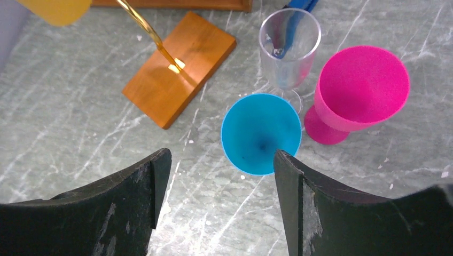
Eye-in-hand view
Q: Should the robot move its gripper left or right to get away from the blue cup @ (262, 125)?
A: Left
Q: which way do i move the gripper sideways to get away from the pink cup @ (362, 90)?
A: Left
